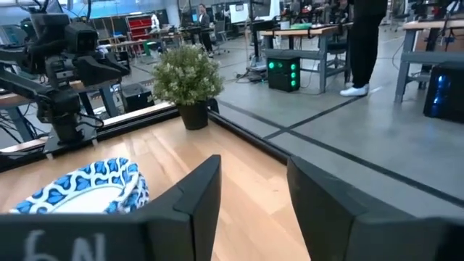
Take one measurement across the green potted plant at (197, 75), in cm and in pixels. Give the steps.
Physical size ≈ 15.0 cm
Edges: (172, 102), (212, 60)
Size in the image = √((212 - 172)² + (102 - 60)²) = 58 px
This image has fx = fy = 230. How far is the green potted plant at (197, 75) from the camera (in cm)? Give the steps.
Depth = focal length × physical size / size in the image = 230 × 15.0 / 58 = 59.5 cm
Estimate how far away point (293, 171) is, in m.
0.096
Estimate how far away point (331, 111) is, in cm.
282.4
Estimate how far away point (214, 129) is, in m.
0.648
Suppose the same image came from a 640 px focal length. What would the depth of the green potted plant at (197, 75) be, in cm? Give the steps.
Depth = focal length × physical size / size in the image = 640 × 15.0 / 58 = 165.5 cm
